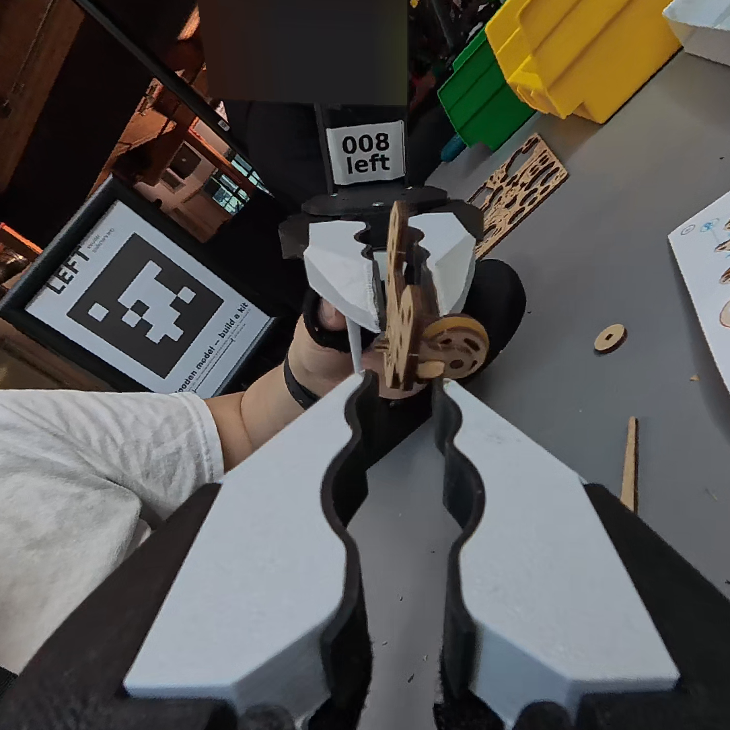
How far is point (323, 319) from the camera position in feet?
0.798

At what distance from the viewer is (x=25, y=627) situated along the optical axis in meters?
0.298

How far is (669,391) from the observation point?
18.6cm

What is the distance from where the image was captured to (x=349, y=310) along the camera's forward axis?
186 mm

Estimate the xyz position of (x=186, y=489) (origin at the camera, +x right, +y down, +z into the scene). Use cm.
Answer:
(-13.8, 10.3, 43.2)

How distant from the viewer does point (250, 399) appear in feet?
1.545

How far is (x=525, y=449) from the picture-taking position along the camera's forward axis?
0.099 metres

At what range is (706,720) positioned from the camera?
53mm

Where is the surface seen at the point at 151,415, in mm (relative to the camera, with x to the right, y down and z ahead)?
(-167, 46, 446)

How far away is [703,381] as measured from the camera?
0.177 meters

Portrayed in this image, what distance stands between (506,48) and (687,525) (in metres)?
0.561

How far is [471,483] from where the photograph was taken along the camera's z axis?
9.4 cm

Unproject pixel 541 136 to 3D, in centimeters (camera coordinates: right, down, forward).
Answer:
(17.9, -22.0, 55.1)
